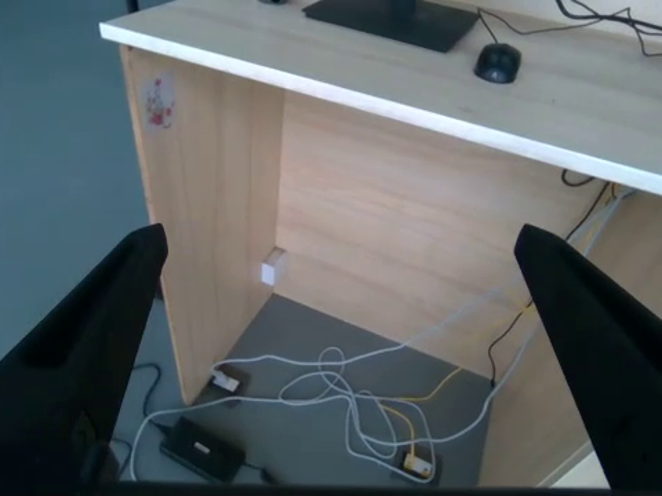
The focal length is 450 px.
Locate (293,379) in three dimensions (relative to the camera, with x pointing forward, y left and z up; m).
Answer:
(1.308, 0.107, -0.384)

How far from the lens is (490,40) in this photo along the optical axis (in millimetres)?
680

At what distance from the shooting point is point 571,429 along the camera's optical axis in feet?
2.551

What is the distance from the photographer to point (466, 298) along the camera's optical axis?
1.207 m

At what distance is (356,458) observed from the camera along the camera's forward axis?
1165 millimetres

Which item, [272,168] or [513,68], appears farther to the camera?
[272,168]

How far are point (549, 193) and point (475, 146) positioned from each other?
184mm

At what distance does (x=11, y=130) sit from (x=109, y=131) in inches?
16.95

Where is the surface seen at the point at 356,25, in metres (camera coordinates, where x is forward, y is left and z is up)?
(0.639, -0.037, 0.313)

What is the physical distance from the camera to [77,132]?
6.571ft

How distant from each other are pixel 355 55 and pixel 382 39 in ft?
0.286

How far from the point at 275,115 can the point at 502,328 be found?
807mm

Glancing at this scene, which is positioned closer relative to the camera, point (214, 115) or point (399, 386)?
point (214, 115)

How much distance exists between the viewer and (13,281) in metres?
1.474

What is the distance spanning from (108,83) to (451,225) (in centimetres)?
200.0

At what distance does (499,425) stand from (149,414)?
2.981 ft

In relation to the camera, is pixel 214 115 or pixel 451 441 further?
pixel 451 441

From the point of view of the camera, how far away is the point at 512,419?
1070 mm

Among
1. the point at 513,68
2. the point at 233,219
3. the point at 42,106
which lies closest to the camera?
the point at 513,68

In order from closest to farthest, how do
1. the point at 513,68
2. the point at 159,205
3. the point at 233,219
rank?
the point at 513,68 < the point at 159,205 < the point at 233,219

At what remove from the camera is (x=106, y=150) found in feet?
6.346

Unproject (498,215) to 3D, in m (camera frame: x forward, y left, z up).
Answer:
(1.032, -0.379, 0.072)

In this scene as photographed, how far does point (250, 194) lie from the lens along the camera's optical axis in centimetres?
104.5
